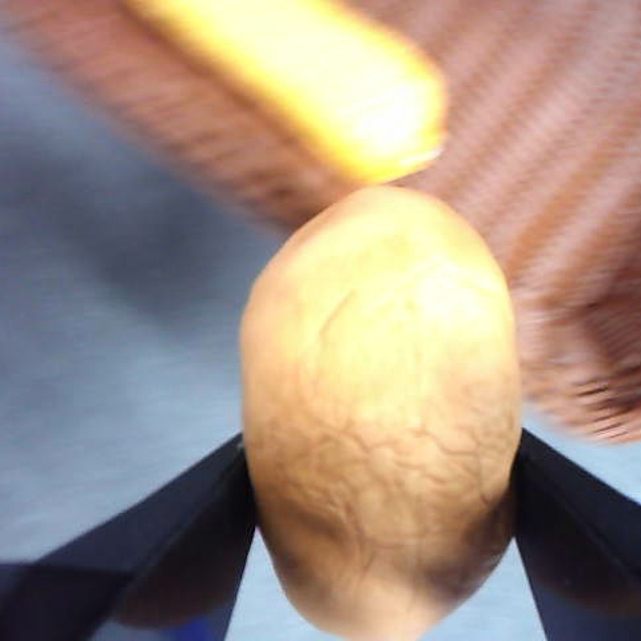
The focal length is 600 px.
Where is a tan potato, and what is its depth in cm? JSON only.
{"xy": [382, 399], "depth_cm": 11.1}
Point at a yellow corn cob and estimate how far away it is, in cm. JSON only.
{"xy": [362, 99], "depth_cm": 21.8}
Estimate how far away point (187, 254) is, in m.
0.293
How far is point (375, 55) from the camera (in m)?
0.220
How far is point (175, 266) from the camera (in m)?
0.291
